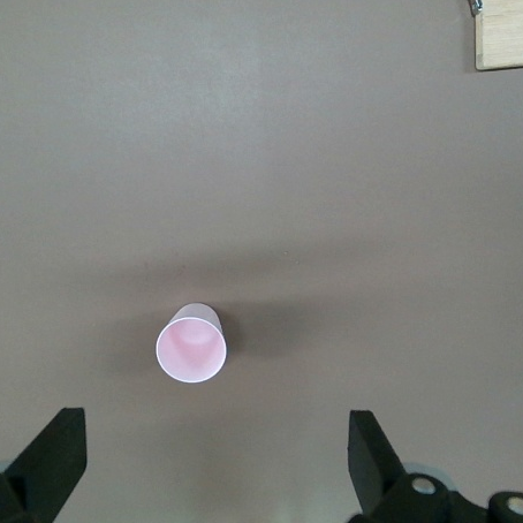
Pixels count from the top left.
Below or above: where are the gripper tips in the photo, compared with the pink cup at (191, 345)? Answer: Below.
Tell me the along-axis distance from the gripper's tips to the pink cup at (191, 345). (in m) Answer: Approx. 0.381 m.
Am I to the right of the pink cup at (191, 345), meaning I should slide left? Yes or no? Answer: yes
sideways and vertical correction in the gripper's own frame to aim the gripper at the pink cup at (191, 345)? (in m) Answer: Left by 0.060 m, down by 0.087 m.
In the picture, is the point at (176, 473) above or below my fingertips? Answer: Below.
